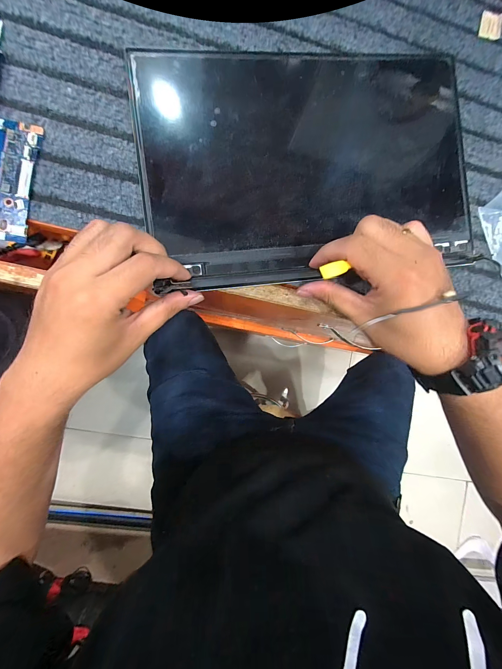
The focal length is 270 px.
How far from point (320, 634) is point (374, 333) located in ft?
0.711

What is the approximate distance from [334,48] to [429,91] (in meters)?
0.104

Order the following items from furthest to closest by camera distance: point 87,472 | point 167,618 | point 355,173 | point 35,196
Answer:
point 87,472, point 355,173, point 35,196, point 167,618

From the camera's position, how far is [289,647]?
0.177 metres

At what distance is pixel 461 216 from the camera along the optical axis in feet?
0.893

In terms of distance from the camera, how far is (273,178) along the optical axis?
9.66 inches

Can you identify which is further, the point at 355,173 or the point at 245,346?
the point at 245,346

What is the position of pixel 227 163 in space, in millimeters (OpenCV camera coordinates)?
(-21, -155, 241)

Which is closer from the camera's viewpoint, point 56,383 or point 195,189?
point 56,383

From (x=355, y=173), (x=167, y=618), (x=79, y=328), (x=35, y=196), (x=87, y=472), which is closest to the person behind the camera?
(x=79, y=328)

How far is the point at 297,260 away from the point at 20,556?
35.9cm

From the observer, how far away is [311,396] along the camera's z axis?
105.2cm

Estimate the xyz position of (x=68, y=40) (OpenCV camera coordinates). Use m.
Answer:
(-0.156, -0.252, 0.228)

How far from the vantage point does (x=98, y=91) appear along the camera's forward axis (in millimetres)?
231

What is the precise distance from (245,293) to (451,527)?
1.248 metres

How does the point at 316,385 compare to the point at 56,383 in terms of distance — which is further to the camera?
the point at 316,385

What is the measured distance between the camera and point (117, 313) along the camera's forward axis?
17.6cm

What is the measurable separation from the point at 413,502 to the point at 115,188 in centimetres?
138.9

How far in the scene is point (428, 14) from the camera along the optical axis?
0.902ft

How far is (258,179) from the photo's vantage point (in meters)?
0.244

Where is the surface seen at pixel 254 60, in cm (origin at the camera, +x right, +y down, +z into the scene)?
(0.3, -25.6, 24.8)

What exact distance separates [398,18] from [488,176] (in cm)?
18.5

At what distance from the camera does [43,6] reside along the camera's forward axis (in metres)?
0.226
